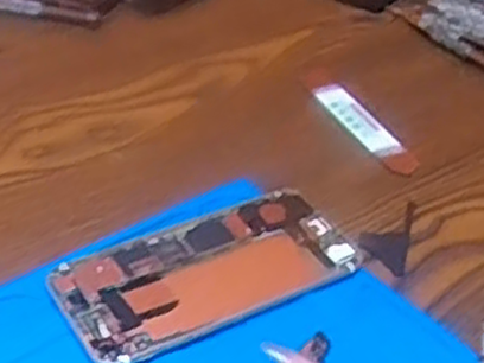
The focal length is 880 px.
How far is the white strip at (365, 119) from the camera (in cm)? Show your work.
Endpoints: (309, 72), (412, 173)
True span ≈ 8.6 cm
Apparent span = √((412 - 309)² + (173 - 72)²) = 144 px
Distance = focal length · true span / apparent span = 880 · 8.6 / 144 = 52.6 cm
